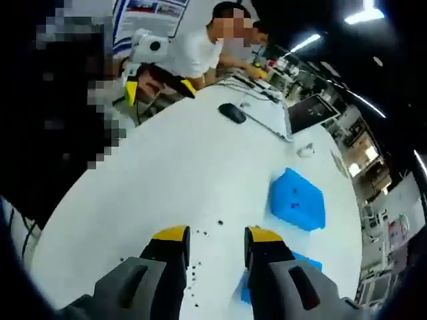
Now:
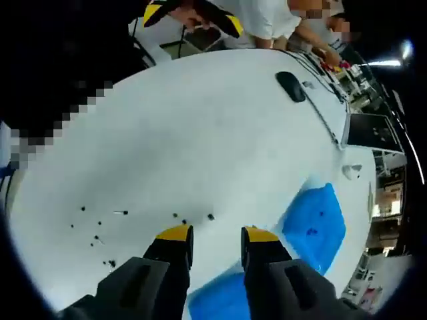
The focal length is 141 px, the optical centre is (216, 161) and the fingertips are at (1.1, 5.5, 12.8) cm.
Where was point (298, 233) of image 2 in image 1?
[285, 209]
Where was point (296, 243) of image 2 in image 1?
[287, 217]
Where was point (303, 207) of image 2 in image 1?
[277, 191]
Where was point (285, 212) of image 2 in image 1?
[267, 200]
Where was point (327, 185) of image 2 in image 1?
[287, 169]
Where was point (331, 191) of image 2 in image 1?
[293, 173]
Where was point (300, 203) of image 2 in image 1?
[274, 189]
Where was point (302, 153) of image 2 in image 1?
[259, 157]
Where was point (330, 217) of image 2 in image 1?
[303, 190]
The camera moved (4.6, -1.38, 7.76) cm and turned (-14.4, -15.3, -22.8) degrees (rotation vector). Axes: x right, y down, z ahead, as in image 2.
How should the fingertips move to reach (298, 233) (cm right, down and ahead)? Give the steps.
Same point in image 1: (285, 209)
Lens distortion: too large to triangulate
Estimated depth ≈ 16.3 cm
Right of the camera ≈ 12.1 cm
Down from the camera ≈ 10.8 cm
Offset = (right, down, depth) - fingertips = (12.1, 10.8, 16.3) - (1.1, 5.5, 12.8) = (11.0, 5.3, 3.5) cm
Would the fingertips close on that exact spot? no
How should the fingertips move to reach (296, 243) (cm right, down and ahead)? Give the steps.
Same point in image 1: (287, 217)
Lens distortion: too large to triangulate
Estimated depth ≈ 17.6 cm
Right of the camera ≈ 13.1 cm
Down from the camera ≈ 13.5 cm
Offset = (right, down, depth) - fingertips = (13.1, 13.5, 17.6) - (1.1, 5.5, 12.8) = (12.0, 8.0, 4.8) cm
Would the fingertips close on that exact spot? no
